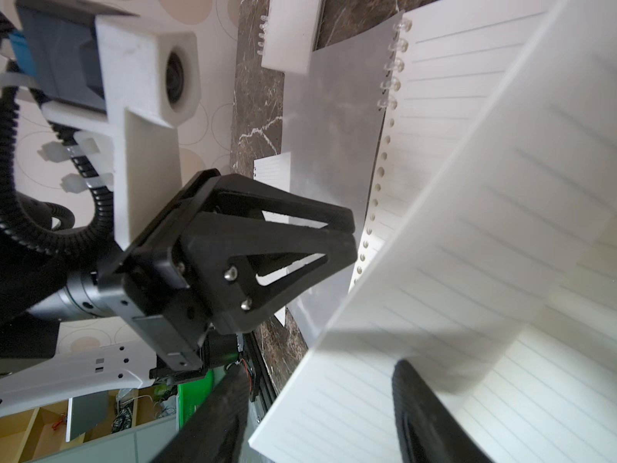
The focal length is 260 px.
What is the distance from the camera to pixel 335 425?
0.11 m

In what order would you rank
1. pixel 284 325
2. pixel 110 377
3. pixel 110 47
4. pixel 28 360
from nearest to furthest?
pixel 110 47 < pixel 28 360 < pixel 284 325 < pixel 110 377

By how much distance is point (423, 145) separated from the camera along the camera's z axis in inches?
5.79

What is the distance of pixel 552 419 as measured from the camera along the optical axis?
97mm

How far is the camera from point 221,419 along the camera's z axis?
7.2 centimetres

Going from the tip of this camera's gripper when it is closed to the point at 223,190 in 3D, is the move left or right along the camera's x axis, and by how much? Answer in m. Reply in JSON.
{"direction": "left", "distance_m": 0.053}

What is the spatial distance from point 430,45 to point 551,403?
0.548 ft

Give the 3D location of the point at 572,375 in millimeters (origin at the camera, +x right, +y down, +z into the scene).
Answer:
(98, 50, 92)

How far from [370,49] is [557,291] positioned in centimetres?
17.7

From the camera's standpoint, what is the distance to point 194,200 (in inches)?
5.59

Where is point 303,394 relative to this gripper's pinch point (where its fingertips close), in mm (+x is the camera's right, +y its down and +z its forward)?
(-6, 12, 11)

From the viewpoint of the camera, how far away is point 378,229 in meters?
0.18

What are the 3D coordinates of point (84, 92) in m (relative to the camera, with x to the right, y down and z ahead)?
(-0.080, -0.047, 0.096)

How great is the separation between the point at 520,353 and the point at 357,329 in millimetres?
75

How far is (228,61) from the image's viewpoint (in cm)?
58.6

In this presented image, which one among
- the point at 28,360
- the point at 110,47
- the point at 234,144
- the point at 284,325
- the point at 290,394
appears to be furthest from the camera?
the point at 234,144

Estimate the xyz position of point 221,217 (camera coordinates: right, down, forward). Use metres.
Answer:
(-0.042, -0.007, 0.128)

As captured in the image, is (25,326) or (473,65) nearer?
(473,65)

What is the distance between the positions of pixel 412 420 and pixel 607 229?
0.09 m

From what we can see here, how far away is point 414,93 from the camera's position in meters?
0.15

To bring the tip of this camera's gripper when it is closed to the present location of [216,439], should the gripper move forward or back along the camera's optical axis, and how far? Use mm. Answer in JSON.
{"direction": "back", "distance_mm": 25}

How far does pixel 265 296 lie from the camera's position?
0.15 meters

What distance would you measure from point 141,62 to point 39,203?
4.53 inches

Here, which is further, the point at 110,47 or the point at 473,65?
the point at 473,65

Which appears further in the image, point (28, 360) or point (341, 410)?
point (28, 360)

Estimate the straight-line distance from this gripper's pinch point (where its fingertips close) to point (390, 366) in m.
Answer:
0.03

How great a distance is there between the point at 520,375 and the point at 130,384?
460mm
